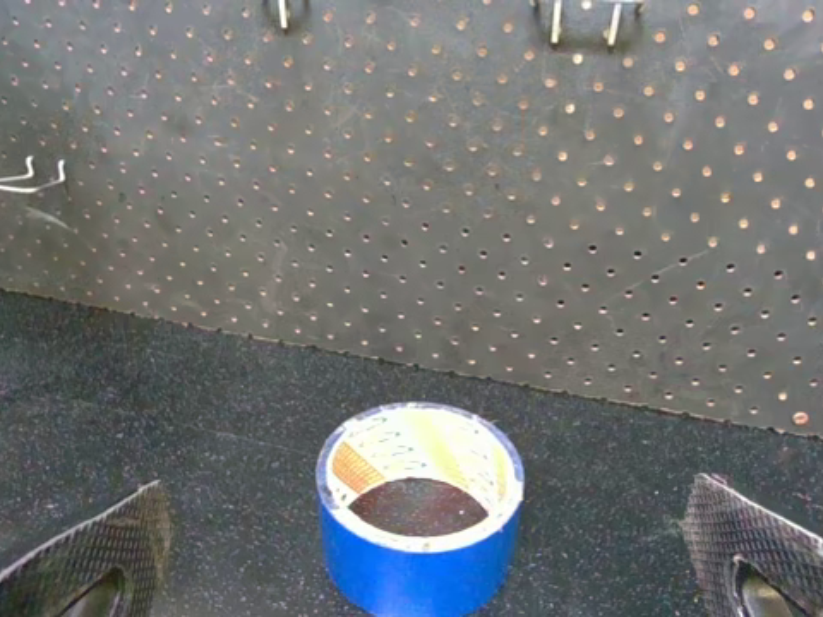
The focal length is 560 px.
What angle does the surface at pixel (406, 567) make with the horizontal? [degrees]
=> 90°
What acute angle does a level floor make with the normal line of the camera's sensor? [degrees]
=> 30°
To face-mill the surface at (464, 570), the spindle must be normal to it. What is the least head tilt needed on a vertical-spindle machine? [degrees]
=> 90°
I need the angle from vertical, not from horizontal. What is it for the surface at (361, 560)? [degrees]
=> 0°
